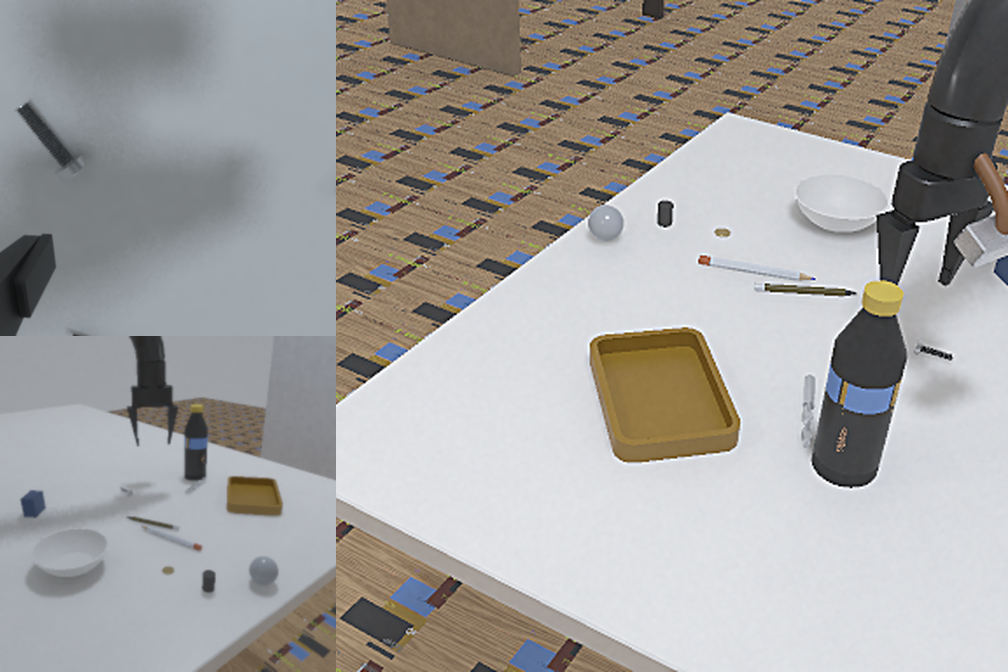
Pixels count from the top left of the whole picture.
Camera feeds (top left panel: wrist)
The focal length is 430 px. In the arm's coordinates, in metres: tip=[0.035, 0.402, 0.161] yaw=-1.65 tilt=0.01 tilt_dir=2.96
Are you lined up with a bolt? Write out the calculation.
Bolt: at (52, 144)
Spot straight below the gripper: (201, 108)
Gap right in the picture ≈ -0.068 m
Gap up in the picture ≈ -0.016 m
Picture right, in the arm's axes = (cos(yaw), sin(yaw)) = (cos(-1.65), sin(-1.65)) = (-0.079, -0.997)
Picture up, in the arm's axes = (-sin(yaw), cos(yaw)) = (0.997, -0.079)
Move = gap right × picture right + gap up × picture up = -0.068 × (-0.079, -0.997) + (-0.016) × (0.997, -0.079) = (-0.011, 0.069) m
Target = tip + move = (0.035, 0.402) + (-0.011, 0.069) = (0.024, 0.471) m
Distance to move = √((-0.011)² + 0.069²) = 0.070 m
Lined up (within 0.02 m)? 0.070 ≥ 0.02, so no
